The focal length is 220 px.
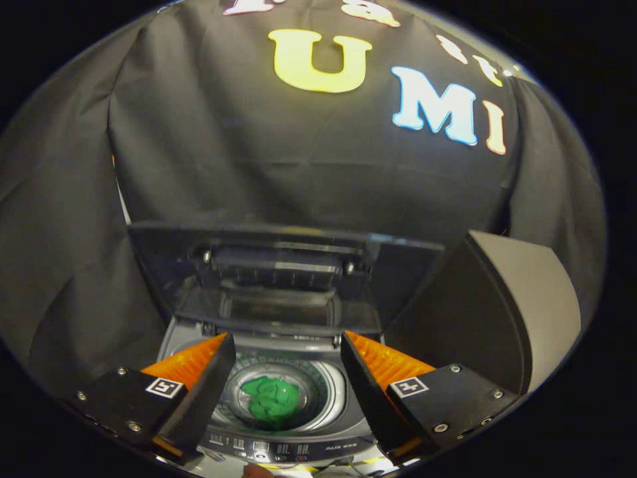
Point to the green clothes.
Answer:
(274, 399)

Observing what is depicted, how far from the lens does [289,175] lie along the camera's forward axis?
2.161ft

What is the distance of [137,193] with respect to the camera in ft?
1.497

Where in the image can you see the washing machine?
[277,449]

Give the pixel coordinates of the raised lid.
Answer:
[281,279]

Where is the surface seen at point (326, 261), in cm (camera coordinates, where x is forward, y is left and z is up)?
(23.9, -0.9, -2.8)

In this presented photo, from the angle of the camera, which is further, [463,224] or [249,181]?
[463,224]

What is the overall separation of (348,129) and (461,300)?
61.0 centimetres

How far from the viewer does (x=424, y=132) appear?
0.607 metres

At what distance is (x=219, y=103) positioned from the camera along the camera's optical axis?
44.7 centimetres

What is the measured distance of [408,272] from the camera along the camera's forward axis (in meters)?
0.255

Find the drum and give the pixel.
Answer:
[321, 392]

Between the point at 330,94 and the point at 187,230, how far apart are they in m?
0.621

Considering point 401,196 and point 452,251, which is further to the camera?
point 401,196

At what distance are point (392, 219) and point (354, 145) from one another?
349mm

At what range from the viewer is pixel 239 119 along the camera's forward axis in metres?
0.503

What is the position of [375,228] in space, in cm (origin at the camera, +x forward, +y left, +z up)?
(81.9, -22.2, 4.9)

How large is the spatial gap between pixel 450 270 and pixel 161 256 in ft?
1.351

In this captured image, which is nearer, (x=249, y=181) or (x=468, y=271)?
(x=468, y=271)

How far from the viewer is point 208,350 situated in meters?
0.109

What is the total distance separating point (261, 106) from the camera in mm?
499
